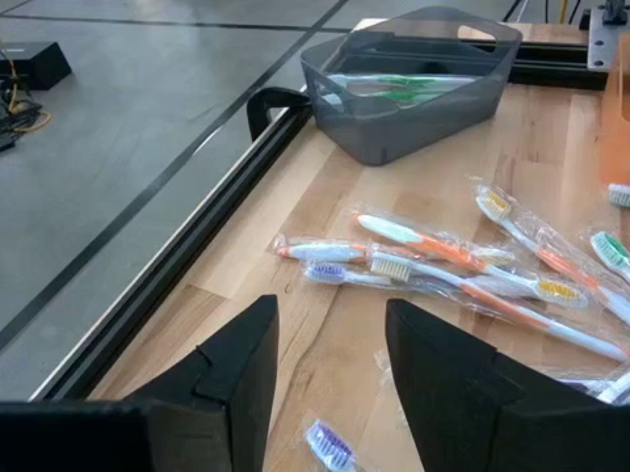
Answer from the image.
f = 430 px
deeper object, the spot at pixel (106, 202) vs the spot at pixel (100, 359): the spot at pixel (106, 202)
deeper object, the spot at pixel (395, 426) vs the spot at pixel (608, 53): the spot at pixel (608, 53)
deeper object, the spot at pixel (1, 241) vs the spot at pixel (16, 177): the spot at pixel (16, 177)
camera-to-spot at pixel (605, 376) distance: 26.4 cm
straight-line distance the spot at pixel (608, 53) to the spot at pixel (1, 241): 209.0 cm
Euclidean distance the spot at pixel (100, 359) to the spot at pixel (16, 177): 225.9 cm
